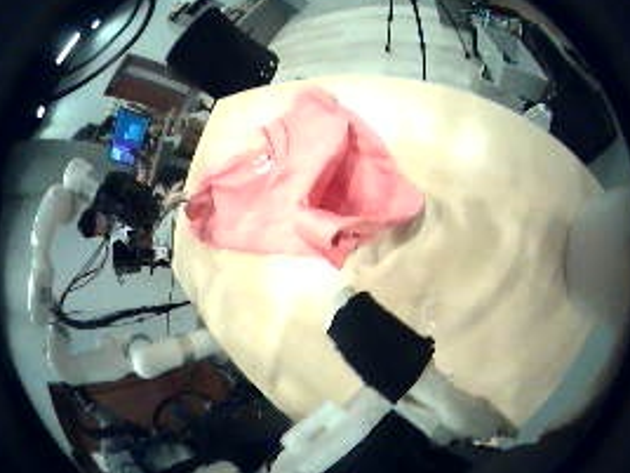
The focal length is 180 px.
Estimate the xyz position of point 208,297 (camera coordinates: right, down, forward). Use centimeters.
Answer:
(-33.8, 19.0, 48.9)

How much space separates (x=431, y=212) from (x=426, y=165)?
68 mm

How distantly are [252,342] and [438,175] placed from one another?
0.500m

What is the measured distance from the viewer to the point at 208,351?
456 millimetres

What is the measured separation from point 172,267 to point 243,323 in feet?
1.881

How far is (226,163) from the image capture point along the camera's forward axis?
446 millimetres

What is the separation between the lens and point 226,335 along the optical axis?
1.431 feet

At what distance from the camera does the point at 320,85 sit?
312mm

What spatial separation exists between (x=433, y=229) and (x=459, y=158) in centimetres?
10.9

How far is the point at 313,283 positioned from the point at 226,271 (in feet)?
0.878

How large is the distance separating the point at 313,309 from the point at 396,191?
0.232 metres

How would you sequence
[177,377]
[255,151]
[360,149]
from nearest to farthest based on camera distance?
[360,149]
[255,151]
[177,377]

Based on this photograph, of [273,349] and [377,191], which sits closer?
[377,191]

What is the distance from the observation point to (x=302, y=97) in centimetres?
32.8

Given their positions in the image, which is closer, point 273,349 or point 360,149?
point 360,149

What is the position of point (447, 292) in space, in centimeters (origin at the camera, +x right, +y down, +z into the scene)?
(17.6, 7.3, 19.3)

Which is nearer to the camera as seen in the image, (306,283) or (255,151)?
(306,283)

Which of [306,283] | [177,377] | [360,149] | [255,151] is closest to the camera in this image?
[360,149]

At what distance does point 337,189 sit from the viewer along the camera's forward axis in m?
0.273

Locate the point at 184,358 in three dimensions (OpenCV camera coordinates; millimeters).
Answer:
(-397, 364, 384)

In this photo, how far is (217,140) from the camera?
1.681ft

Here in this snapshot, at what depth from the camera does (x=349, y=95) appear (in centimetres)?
27.8

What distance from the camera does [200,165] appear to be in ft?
1.833
